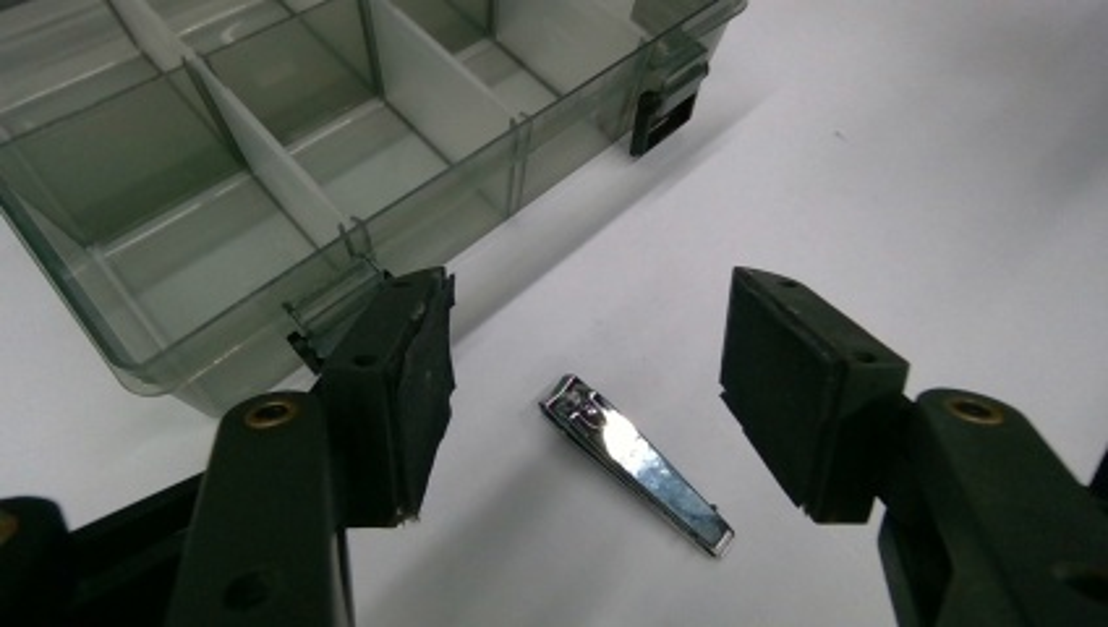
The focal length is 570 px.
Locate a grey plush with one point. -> no grey plush in this image
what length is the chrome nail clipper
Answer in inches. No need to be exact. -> 2 in
